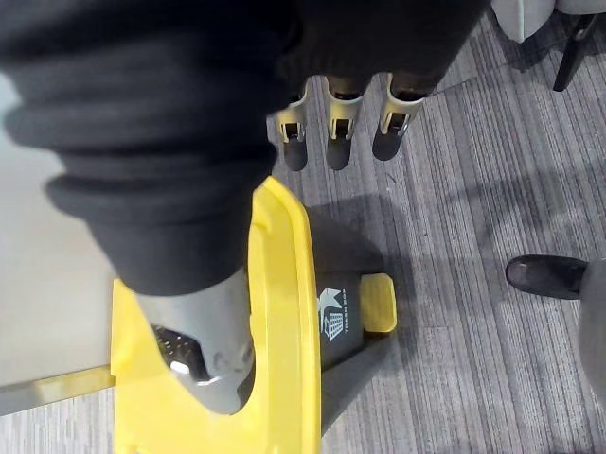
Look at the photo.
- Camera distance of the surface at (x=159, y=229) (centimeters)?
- 5.3 cm, roughly.
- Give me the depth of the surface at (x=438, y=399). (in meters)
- The camera is 0.544 m from the surface at (x=438, y=399).
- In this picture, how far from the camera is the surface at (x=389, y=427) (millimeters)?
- 577 mm, roughly.
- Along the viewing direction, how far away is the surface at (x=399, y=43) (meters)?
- 0.073 m, roughly.
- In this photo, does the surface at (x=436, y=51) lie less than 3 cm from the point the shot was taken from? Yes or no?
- no
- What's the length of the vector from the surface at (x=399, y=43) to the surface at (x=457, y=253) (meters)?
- Around 0.582 m, point to point.
